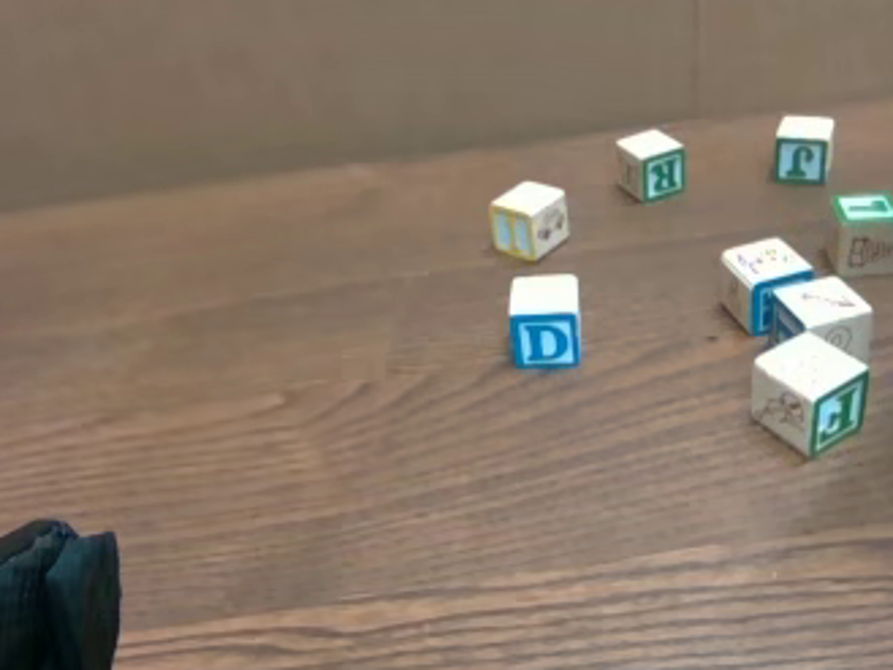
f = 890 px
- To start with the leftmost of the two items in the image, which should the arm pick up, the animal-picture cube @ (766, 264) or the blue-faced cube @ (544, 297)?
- the blue-faced cube
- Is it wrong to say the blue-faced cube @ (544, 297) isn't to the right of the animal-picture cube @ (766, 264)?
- no
